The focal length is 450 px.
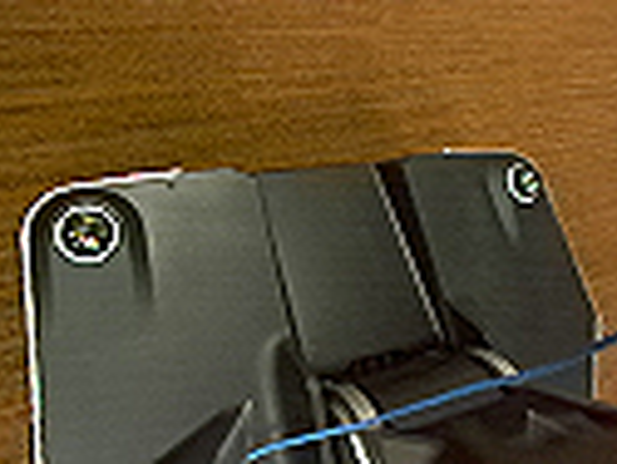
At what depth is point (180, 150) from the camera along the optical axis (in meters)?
0.777

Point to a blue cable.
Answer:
[520, 377]

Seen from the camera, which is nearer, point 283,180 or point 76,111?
point 283,180

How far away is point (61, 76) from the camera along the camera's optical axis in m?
0.743

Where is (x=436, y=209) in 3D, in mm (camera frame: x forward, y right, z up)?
(559, 161, 28)

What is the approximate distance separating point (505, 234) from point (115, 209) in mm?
471

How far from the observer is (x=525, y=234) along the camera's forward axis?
0.596m

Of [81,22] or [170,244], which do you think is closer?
[170,244]

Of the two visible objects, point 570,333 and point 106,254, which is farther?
point 570,333

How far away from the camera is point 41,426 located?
37.5 cm

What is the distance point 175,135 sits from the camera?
773 mm

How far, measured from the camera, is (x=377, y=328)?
0.513 m

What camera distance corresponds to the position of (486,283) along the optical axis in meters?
0.549

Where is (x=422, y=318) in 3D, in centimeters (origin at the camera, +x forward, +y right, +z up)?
(53.6, 13.7, -10.4)

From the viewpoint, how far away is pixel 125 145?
755 mm

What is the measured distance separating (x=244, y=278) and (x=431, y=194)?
0.864ft

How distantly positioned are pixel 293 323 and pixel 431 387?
0.524 feet

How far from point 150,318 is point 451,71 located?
815 millimetres
